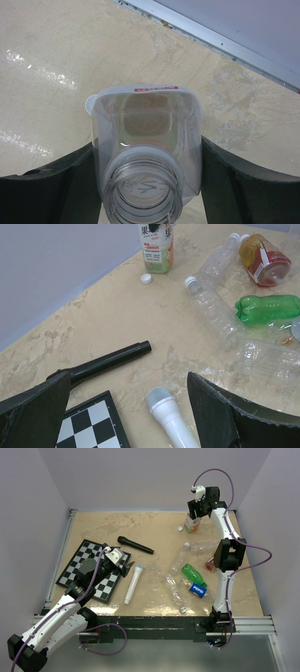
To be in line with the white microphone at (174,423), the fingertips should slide 0.06 metres to the right.
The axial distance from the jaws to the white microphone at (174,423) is 0.03 metres.
